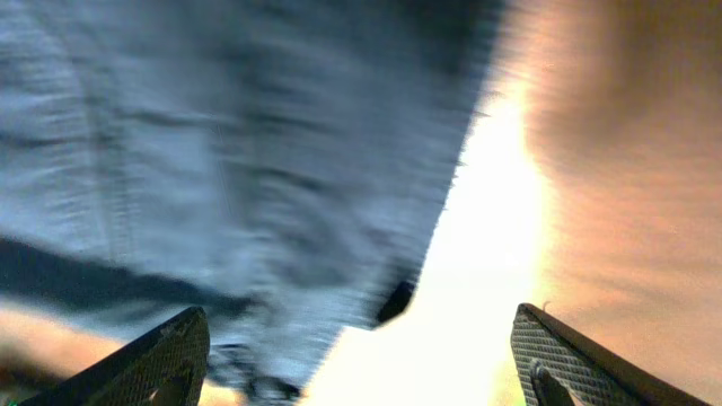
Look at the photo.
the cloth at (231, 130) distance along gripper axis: 0.032 metres
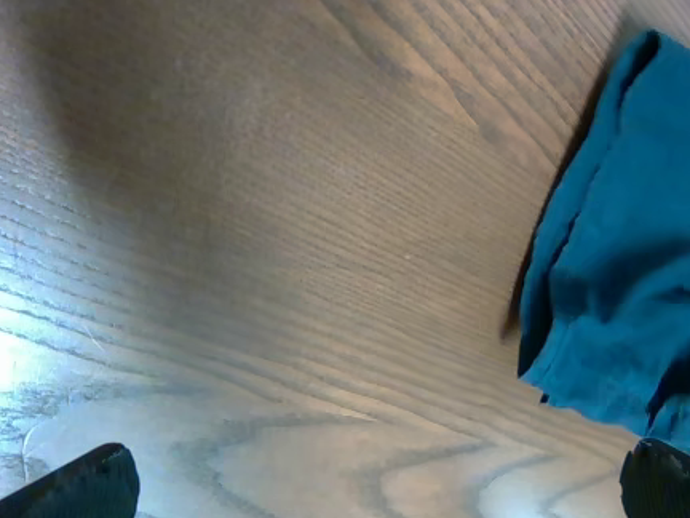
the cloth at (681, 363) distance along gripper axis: 0.294 metres
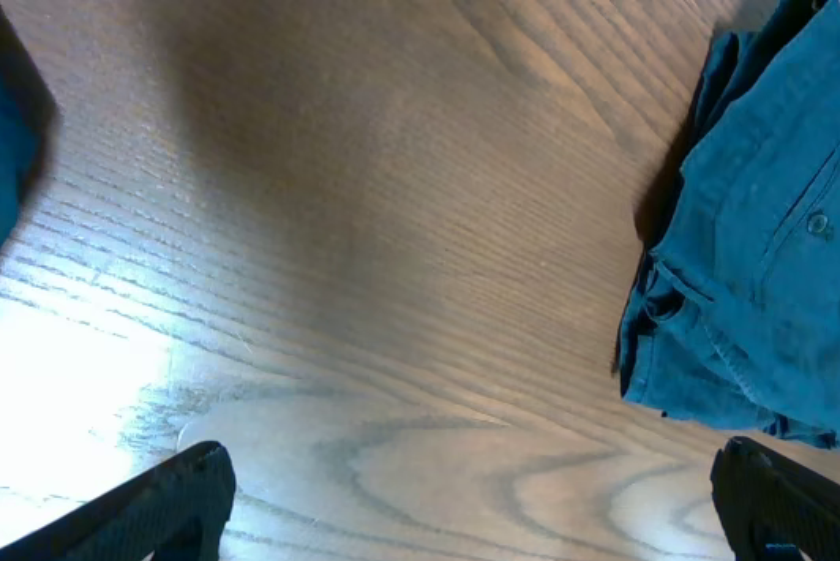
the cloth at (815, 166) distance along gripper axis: 0.265 metres
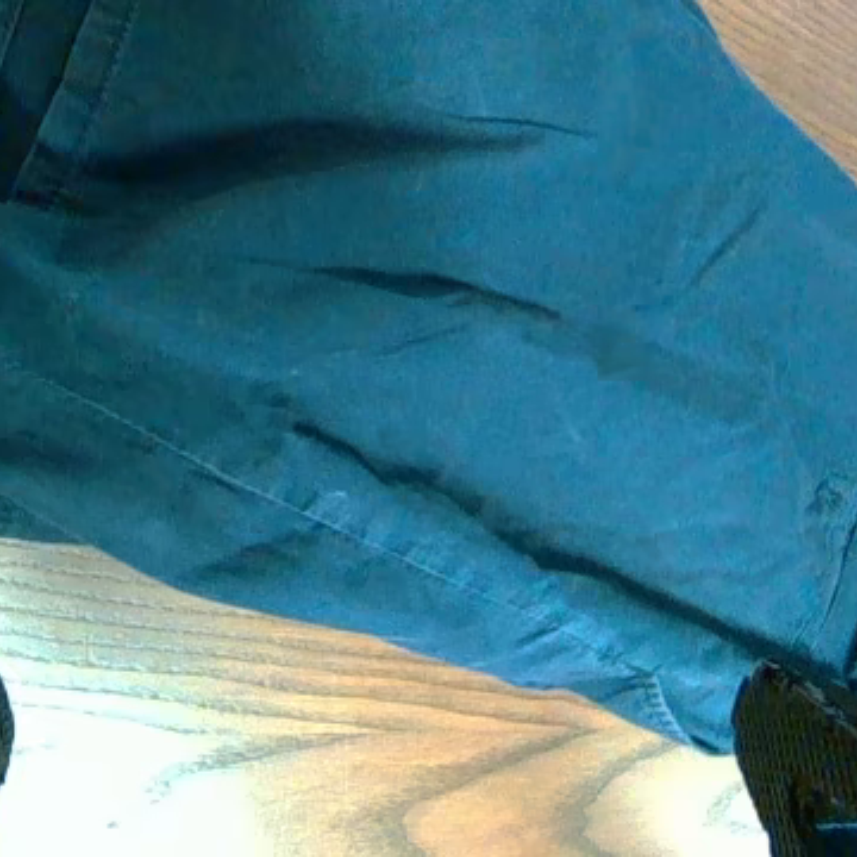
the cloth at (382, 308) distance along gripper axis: 0.187 metres
